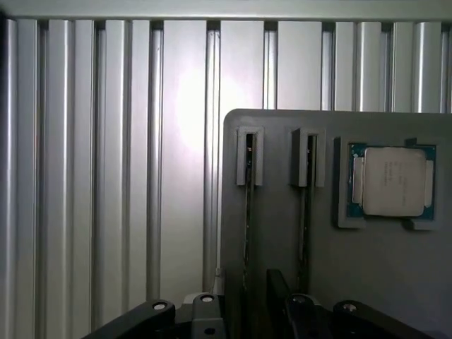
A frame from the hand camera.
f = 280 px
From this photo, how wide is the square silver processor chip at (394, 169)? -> 4 centimetres.
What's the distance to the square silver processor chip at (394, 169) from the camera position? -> 17 centimetres.
